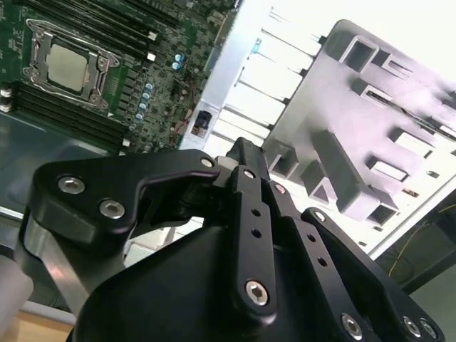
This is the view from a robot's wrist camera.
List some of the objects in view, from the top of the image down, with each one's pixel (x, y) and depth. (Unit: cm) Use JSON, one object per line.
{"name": "black memory slot", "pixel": [110, 27], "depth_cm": 30.1}
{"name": "grey plastic bracket", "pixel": [357, 52], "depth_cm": 29.9}
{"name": "grey plastic bracket", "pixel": [387, 61], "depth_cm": 29.8}
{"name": "green motherboard", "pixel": [114, 76], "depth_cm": 33.0}
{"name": "grey plastic bracket", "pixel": [360, 86], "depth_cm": 32.4}
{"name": "black memory slot", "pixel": [31, 94], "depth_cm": 34.2}
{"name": "grey plastic bracket", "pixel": [281, 159], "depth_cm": 38.1}
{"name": "grey plastic bracket", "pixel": [391, 172], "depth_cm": 38.7}
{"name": "grey plastic bracket", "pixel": [318, 187], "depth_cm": 37.1}
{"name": "grey plastic bracket", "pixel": [355, 199], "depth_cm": 25.4}
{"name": "grey plastic bracket", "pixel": [387, 208], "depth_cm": 39.9}

